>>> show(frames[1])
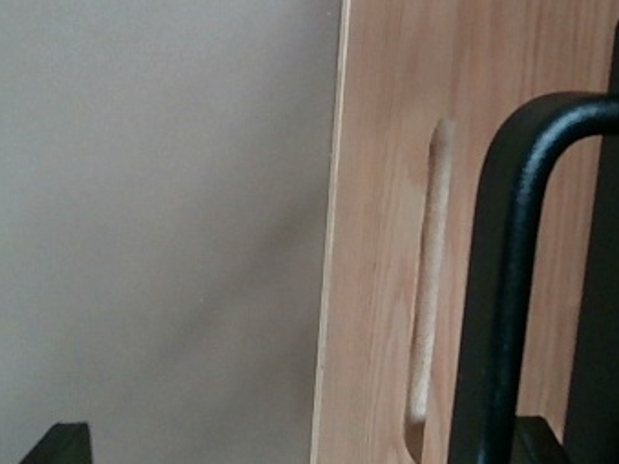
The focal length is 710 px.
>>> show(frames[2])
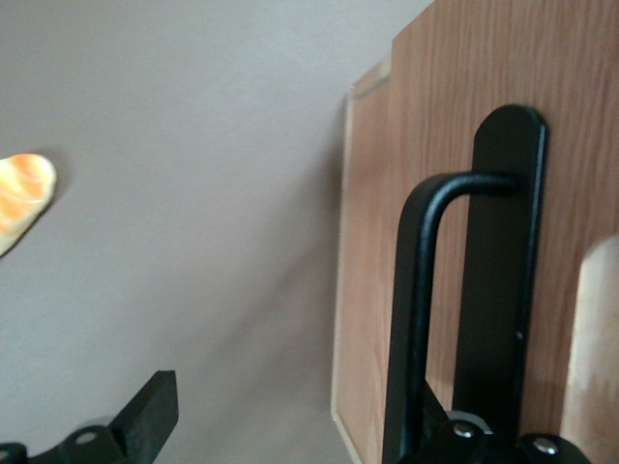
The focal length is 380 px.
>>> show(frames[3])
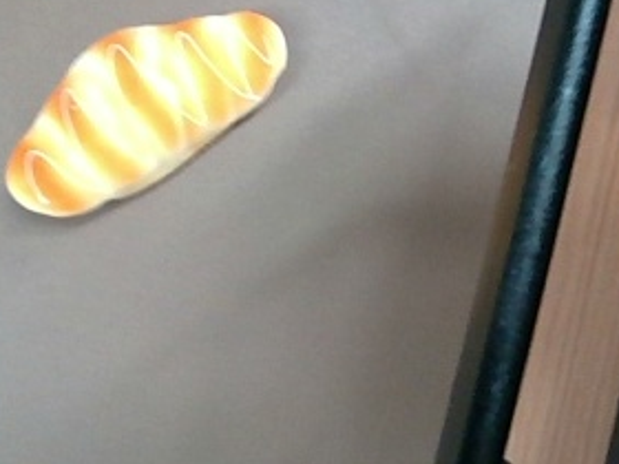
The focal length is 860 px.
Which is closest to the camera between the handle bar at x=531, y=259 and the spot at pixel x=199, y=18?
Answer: handle bar at x=531, y=259
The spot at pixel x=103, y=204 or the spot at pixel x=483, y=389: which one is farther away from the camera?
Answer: spot at pixel x=103, y=204
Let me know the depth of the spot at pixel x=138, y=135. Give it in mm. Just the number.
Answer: 346
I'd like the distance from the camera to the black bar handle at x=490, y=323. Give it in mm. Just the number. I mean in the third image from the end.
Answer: 123
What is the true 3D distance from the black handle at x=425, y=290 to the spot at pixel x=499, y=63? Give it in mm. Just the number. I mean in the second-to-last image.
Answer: 90
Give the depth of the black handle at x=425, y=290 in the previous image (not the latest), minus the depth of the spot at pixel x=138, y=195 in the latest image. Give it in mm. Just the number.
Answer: -259
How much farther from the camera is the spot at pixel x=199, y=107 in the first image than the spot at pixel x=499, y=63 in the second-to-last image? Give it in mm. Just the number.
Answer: 208
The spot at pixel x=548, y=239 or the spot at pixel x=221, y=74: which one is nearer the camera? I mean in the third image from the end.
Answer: spot at pixel x=548, y=239
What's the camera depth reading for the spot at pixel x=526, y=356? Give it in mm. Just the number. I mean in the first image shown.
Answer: 171
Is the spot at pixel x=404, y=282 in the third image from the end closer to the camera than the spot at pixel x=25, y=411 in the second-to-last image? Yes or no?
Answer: Yes
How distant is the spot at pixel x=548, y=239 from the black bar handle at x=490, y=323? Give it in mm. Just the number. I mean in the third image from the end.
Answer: 47
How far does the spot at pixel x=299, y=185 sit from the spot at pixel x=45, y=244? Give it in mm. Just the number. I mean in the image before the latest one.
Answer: 217
